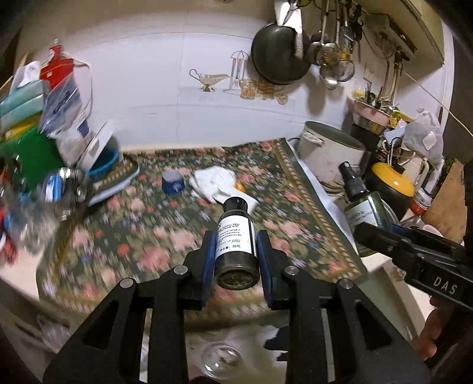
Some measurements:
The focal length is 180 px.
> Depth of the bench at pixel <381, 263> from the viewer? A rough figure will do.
approx. 35 cm
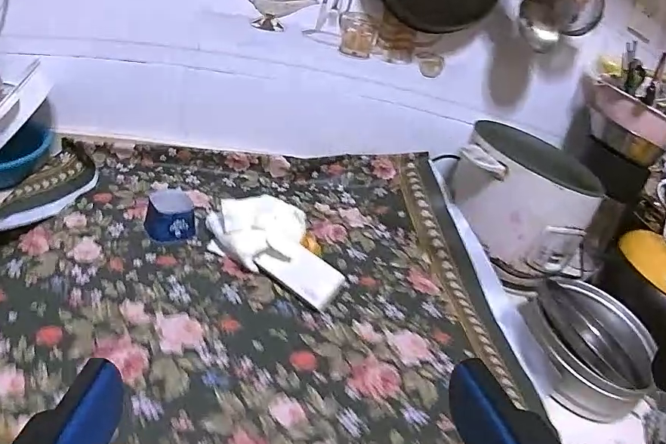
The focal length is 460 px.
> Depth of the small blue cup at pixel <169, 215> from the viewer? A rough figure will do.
approx. 56 cm
